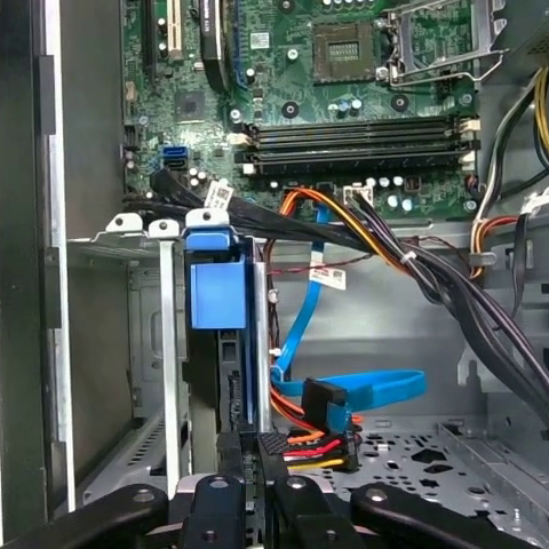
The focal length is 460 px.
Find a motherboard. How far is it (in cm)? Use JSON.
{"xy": [267, 97], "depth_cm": 32.1}
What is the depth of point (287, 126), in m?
0.313
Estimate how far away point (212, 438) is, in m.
0.186
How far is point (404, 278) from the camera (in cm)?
32.8
